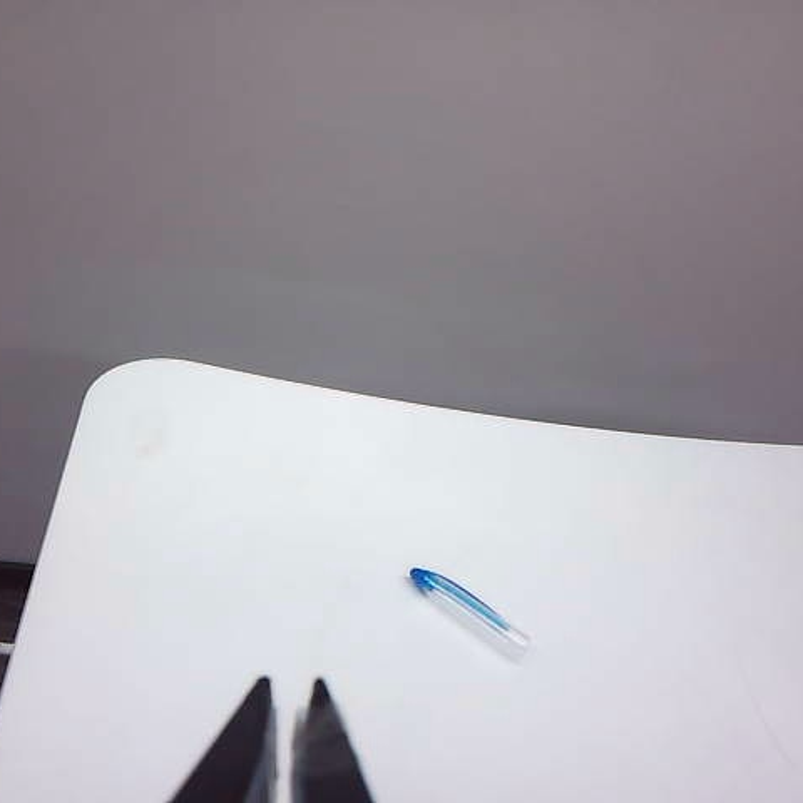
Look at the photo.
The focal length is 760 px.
forward distance from the fingertips along the tool axis to the cap at pixel column 467, row 609	20.9 cm
the cap at pixel column 467, row 609 left/right of gripper	Right
